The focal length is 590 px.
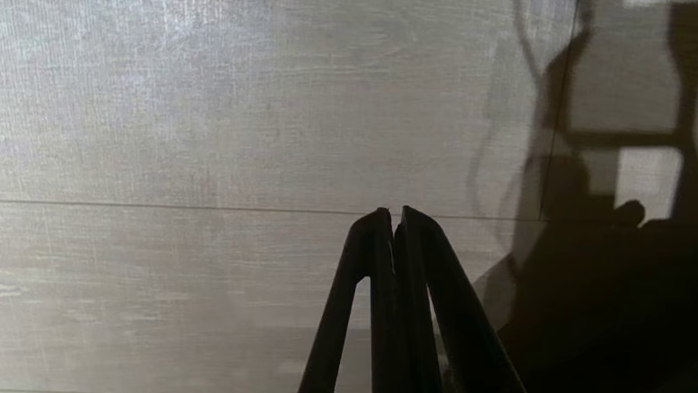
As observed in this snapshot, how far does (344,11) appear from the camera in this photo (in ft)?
1.45

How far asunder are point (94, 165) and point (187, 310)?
14.9 centimetres

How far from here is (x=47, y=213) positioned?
1.624 ft

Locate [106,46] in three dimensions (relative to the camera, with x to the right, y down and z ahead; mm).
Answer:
(-183, -113, 451)

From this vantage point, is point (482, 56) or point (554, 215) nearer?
point (482, 56)

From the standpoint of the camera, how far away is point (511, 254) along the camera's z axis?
501 millimetres

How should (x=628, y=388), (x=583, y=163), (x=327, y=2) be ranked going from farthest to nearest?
(x=628, y=388), (x=583, y=163), (x=327, y=2)

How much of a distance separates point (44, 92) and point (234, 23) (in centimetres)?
16.1

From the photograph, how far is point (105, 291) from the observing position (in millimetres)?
518

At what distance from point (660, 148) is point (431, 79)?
0.628 feet

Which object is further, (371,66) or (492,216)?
(492,216)

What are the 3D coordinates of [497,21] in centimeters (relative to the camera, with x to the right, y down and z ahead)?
(10.8, -12.7, 44.2)

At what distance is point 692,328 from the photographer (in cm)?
52.1

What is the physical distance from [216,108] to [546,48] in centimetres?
25.4

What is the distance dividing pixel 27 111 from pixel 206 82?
0.15 m

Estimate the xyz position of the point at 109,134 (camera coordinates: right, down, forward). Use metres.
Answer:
(-0.192, -0.049, 0.472)

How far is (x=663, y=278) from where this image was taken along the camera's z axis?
1.662ft

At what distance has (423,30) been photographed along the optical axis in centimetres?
44.5

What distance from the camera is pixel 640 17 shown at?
440 mm

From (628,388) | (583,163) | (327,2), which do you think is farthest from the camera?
(628,388)

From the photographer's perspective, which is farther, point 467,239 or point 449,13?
point 467,239

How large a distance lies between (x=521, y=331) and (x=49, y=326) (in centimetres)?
43.5

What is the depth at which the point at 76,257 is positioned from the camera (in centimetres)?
50.7
